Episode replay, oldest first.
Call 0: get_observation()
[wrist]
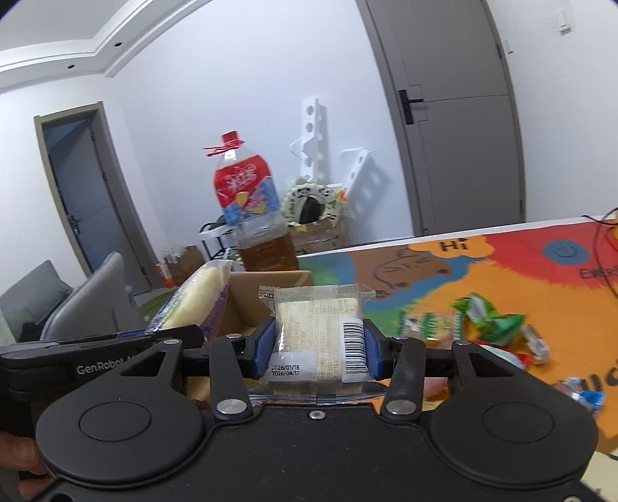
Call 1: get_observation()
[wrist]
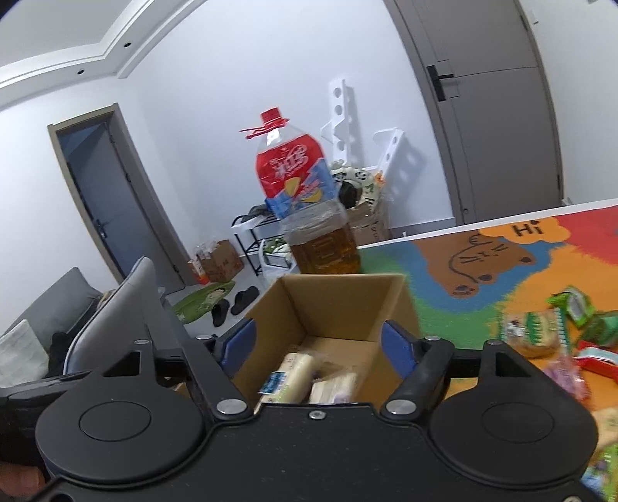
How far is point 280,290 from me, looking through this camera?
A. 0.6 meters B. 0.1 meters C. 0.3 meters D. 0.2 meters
C.
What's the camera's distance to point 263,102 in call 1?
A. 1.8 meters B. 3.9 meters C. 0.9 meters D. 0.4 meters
A.
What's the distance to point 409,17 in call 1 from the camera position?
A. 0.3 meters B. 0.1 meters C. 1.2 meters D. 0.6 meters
C.
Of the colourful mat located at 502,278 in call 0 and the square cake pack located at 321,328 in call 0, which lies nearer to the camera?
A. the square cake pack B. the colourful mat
A.
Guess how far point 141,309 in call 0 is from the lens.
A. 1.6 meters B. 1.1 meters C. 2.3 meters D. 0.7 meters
C.
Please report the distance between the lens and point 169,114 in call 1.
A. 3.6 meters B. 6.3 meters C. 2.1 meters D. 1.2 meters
C.
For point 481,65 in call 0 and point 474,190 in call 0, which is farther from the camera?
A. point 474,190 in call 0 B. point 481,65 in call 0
A.
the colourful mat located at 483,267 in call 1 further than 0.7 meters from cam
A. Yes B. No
B.
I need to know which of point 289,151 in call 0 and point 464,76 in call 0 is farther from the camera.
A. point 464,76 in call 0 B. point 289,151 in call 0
B.
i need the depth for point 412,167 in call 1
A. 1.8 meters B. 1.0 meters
A.
